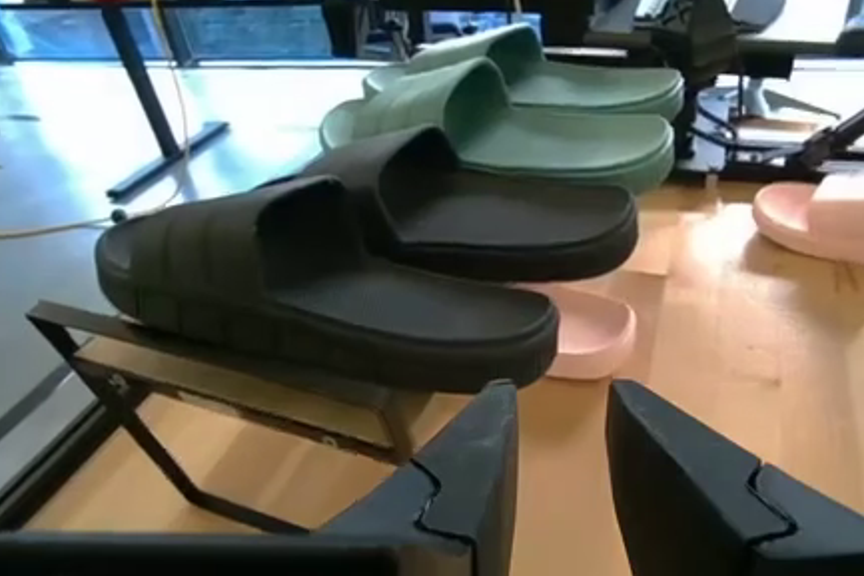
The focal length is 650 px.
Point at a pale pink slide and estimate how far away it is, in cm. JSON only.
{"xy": [859, 218], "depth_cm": 57.8}
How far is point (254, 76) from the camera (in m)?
3.879
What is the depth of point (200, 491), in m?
0.434
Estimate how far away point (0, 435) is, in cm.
169.1
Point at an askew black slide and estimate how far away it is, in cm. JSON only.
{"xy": [242, 270], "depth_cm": 27.0}
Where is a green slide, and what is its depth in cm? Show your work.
Pixel: (513, 140)
Edges: (369, 98), (671, 142)
Apparent size = sqrt((671 - 369)^2 + (142 - 98)^2) = 305 px
True size ≈ 20.9 cm
Distance = focal length * true size / apparent size = 650 * 20.9 / 305 = 44.5 cm
